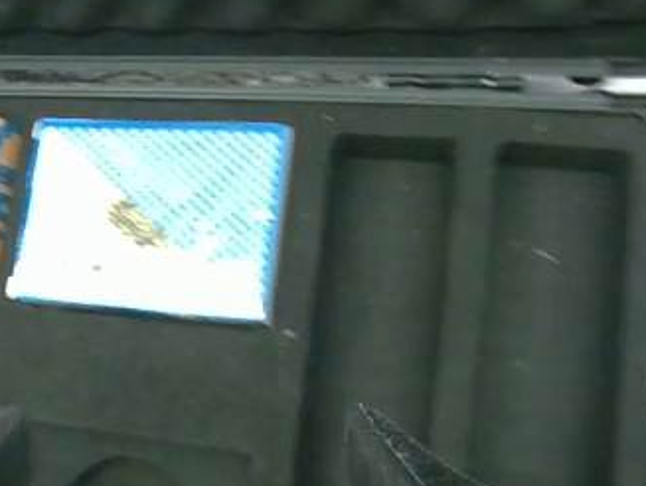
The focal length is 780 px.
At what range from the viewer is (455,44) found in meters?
0.265

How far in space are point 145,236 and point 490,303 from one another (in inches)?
4.48

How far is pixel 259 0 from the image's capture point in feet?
0.892

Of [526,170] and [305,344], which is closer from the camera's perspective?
[305,344]

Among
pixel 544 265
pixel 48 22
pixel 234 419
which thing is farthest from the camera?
pixel 48 22

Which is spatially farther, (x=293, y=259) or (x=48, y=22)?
(x=48, y=22)

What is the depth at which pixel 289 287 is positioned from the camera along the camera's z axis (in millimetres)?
251

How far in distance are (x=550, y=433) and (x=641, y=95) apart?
10.7cm

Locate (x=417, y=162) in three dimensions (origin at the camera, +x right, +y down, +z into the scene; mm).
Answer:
(32, -27, 277)

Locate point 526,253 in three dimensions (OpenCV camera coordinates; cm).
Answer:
(6.6, 0.4, 26.6)

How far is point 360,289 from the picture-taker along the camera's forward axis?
0.269m

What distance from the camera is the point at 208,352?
9.82 inches

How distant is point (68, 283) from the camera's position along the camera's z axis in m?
0.252

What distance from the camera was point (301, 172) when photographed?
0.259 m

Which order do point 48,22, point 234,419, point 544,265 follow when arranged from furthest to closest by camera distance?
point 48,22 → point 544,265 → point 234,419

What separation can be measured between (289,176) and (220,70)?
1.86 inches

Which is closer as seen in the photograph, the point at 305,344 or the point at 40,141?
the point at 305,344

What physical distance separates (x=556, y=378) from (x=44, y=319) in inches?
6.77

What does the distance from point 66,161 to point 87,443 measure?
0.099 metres

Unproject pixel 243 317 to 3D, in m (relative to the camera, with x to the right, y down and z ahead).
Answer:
(-0.025, 0.023, 0.243)

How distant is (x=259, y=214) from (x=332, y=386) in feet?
0.206

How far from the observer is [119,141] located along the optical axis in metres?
0.263

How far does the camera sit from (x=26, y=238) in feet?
0.848
